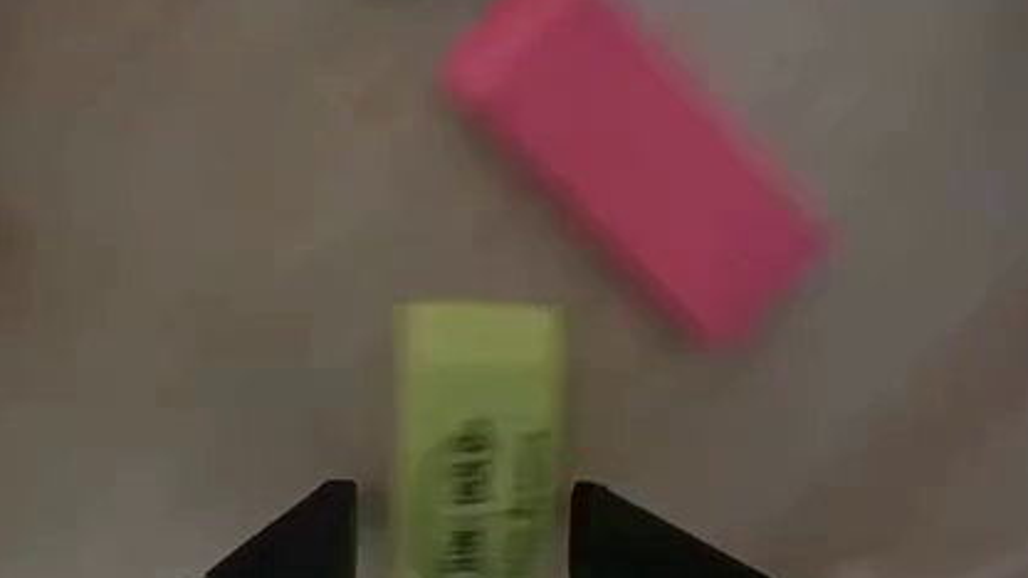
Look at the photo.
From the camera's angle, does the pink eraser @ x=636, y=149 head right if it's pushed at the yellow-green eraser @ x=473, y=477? no
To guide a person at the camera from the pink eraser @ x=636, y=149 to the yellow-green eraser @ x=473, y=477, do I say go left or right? left
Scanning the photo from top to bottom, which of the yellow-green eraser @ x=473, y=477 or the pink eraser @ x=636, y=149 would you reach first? the pink eraser
